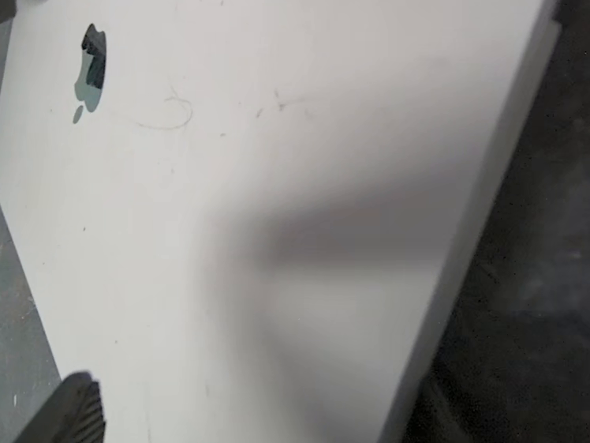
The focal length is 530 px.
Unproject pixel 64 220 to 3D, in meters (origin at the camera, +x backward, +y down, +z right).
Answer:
(-0.221, -0.001, -0.099)

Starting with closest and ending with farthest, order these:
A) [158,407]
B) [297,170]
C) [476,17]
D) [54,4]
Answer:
[476,17] < [297,170] < [158,407] < [54,4]

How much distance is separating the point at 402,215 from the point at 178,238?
7.2 cm

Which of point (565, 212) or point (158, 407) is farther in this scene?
point (158, 407)

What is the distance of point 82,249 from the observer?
0.205m

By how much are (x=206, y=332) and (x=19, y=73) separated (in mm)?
223

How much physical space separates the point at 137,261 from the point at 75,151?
7.1 cm

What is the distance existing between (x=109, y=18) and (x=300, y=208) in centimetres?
12.3

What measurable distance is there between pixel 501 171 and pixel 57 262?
0.190 meters

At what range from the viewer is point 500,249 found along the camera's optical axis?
0.097 meters

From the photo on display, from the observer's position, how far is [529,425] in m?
0.097

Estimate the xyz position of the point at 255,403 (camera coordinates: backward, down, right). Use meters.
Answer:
(-0.133, 0.038, -0.010)

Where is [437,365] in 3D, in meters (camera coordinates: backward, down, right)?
(-0.108, 0.023, 0.026)

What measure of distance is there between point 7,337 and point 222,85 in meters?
0.263

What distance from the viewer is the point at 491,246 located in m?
0.098

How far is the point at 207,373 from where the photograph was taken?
0.144m

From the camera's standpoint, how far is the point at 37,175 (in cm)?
25.1

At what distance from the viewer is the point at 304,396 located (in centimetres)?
12.3

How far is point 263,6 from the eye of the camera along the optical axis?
11.8cm

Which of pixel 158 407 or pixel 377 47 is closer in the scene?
pixel 377 47

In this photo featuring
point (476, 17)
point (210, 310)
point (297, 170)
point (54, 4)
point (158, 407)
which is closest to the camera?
point (476, 17)

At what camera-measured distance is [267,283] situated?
12.6 centimetres
